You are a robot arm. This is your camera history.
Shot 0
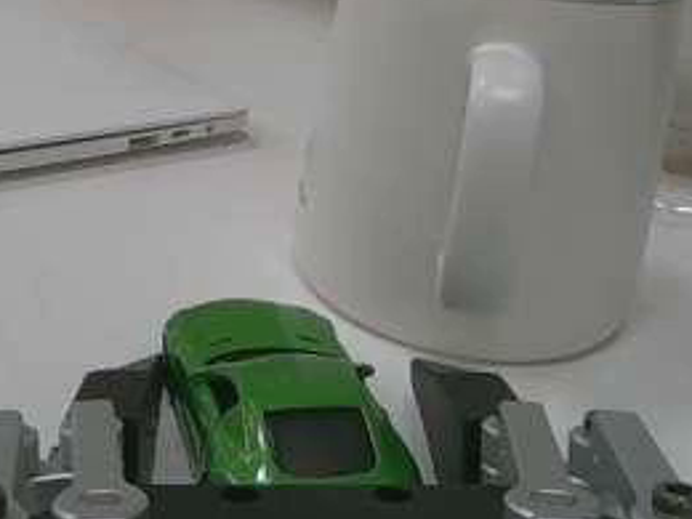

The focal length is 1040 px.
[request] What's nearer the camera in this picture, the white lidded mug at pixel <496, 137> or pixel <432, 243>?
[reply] white lidded mug at pixel <496, 137>
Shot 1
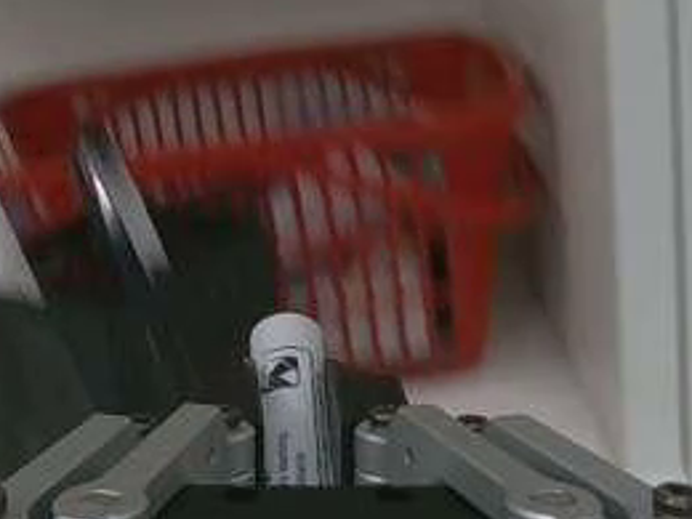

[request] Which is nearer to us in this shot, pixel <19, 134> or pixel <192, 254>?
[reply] pixel <192, 254>
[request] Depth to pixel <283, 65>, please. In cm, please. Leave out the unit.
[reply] 53.2
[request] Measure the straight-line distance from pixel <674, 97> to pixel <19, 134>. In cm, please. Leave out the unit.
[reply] 32.7
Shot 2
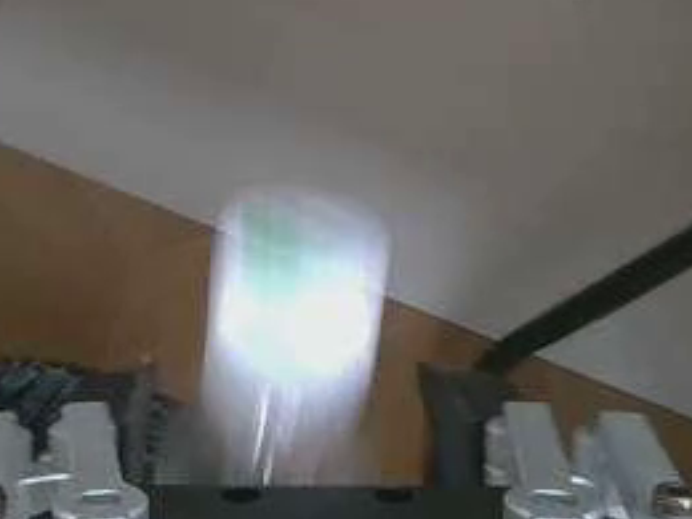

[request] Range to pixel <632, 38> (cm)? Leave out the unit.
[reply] 76.8
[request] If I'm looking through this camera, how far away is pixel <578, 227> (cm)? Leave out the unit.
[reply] 89.0
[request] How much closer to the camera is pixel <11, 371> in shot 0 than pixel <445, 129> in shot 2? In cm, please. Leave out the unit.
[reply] 59.5
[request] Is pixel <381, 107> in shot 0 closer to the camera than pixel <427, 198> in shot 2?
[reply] Yep.
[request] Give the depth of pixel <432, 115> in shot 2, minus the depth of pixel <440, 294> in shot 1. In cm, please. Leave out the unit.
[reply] 40.0
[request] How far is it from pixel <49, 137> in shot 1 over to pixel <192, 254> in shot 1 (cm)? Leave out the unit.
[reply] 25.6
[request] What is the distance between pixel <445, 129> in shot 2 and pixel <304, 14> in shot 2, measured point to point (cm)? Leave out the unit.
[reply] 14.9
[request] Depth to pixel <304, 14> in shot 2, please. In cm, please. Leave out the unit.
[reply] 75.1
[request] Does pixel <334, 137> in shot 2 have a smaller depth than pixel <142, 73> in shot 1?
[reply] Nope.
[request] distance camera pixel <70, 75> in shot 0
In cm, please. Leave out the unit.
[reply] 37.7
